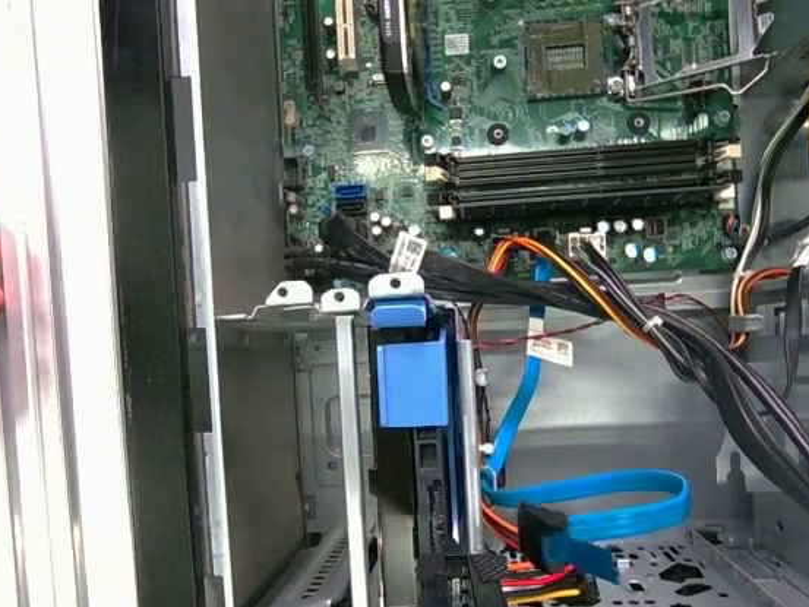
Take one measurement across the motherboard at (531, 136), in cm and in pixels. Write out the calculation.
Physical span ≈ 24.5 cm
Endpoints: (283, 136), (735, 136)
Span in pixels = 735 − 283 = 452 px
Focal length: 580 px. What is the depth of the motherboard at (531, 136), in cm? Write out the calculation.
Distance from the camera = focal length × physical span / span in pixels = 580 × 24.5 / 452 = 31.4 cm
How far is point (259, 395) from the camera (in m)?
0.275
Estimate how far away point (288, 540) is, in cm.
29.6
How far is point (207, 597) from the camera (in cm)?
17.7
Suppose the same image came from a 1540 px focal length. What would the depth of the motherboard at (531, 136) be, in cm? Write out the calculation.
Distance from the camera = focal length × physical span / span in pixels = 1540 × 24.5 / 452 = 83.5 cm
